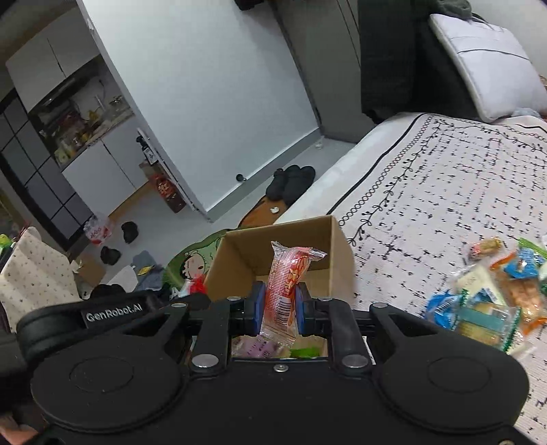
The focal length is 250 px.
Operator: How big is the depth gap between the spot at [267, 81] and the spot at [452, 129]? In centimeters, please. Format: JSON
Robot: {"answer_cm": 85.3}
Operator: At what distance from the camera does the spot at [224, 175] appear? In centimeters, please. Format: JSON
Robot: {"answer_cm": 134.6}
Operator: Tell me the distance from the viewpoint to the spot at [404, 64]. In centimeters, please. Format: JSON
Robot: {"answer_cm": 42.4}
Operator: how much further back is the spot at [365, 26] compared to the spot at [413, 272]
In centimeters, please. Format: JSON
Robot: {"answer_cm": 17.6}
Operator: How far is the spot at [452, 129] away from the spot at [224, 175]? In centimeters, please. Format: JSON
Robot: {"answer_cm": 114.4}
